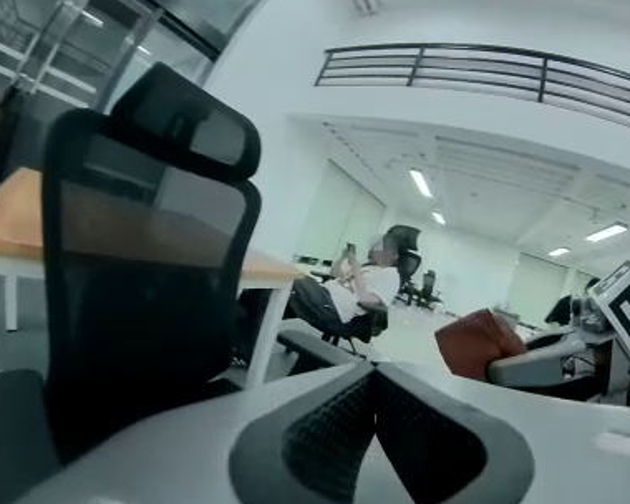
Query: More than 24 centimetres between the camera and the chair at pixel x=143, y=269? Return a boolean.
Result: True
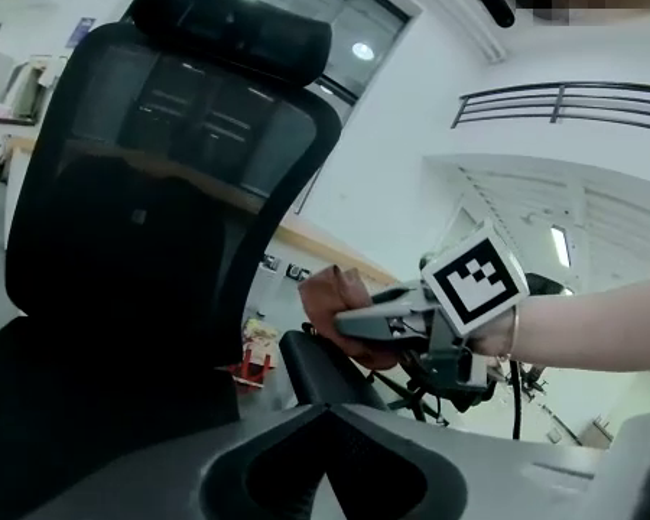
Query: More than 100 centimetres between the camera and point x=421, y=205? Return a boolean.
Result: True
